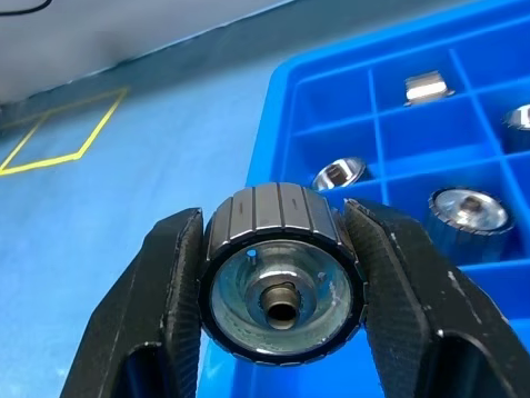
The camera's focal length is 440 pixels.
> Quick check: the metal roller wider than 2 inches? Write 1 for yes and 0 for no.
0
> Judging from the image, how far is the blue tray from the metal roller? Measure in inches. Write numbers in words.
six inches
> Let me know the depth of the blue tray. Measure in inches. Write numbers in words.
eight inches
